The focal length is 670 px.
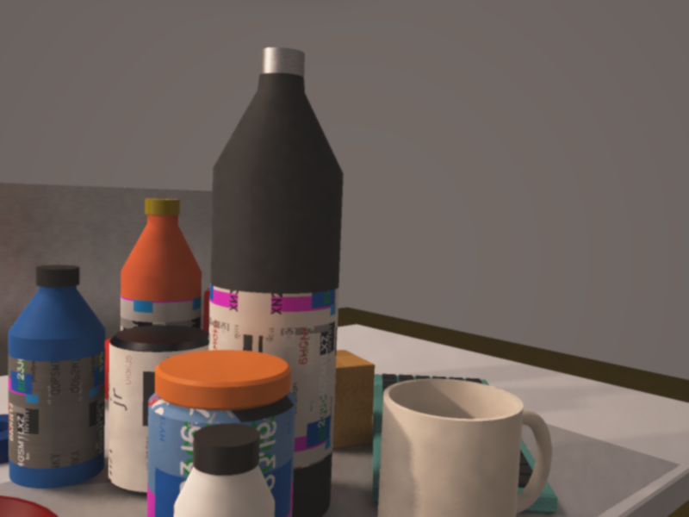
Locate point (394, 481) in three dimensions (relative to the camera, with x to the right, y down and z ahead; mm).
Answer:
(29, 128, 384)

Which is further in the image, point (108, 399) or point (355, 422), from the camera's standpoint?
point (108, 399)

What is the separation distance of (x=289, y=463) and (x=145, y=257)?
0.848 feet

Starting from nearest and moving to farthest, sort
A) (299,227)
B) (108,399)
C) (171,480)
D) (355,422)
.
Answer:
(171,480) < (299,227) < (355,422) < (108,399)

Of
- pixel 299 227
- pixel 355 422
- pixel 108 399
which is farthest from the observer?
pixel 108 399

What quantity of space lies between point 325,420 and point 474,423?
121 millimetres

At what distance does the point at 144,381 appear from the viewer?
0.46 meters

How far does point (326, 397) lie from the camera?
447 millimetres

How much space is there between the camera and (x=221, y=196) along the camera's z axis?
427 mm

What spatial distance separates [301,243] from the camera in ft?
1.38

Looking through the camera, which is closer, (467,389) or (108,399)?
(467,389)

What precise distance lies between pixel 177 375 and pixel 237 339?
75 millimetres

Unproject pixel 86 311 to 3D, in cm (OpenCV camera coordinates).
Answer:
(-19.2, 3.9, 49.7)

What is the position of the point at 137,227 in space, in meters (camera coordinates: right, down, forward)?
(-0.306, -0.046, 0.988)

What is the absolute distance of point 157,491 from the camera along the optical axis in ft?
1.17

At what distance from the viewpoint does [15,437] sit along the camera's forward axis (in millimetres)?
482

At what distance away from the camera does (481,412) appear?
434mm

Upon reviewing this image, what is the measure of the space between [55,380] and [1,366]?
0.47m

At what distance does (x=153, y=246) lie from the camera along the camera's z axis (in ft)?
1.85

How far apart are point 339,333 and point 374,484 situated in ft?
1.93

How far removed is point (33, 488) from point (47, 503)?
0.095 ft

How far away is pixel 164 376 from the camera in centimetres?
35.3
